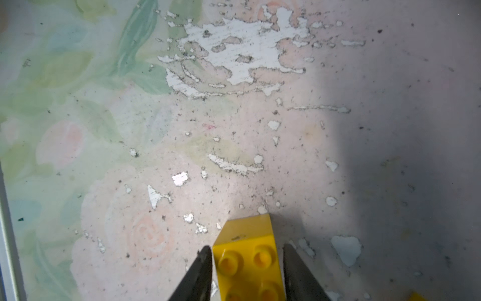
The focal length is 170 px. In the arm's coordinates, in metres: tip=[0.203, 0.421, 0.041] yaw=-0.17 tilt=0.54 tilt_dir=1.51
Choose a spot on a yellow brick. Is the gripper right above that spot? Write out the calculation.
Yellow brick: at (247, 257)
Where the gripper would land: (244, 252)
Error right in the picture ≈ 0.002 m
Error up in the picture ≈ 0.004 m
Picture right, in the arm's axes = (cos(yaw), sin(yaw)) = (cos(-0.17), sin(-0.17)) = (0.986, -0.169)
Picture up, in the arm's axes = (-sin(yaw), cos(yaw)) = (0.169, 0.986)
Move = error right * picture right + error up * picture up = 0.002 * (0.986, -0.169) + 0.004 * (0.169, 0.986) = (0.003, 0.004) m
Target = tip + move = (0.203, 0.421) + (0.003, 0.004) = (0.206, 0.425) m
Length of the move = sqrt(0.003^2 + 0.004^2) = 0.005 m
Lined up (within 0.02 m)? 0.005 < 0.02, so yes
